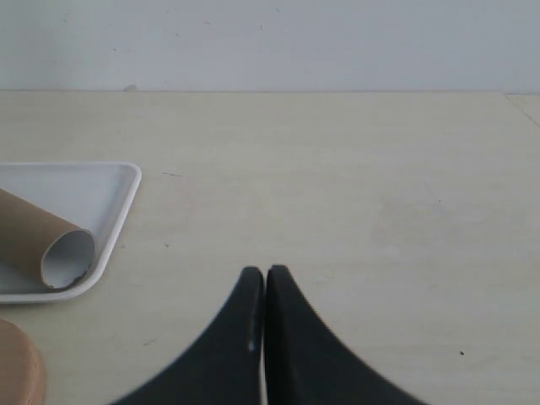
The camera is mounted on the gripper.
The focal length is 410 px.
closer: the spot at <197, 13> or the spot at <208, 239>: spot at <208, 239>
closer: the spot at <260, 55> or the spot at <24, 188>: spot at <24, 188>
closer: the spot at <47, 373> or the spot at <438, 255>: spot at <47, 373>
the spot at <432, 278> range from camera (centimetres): 35
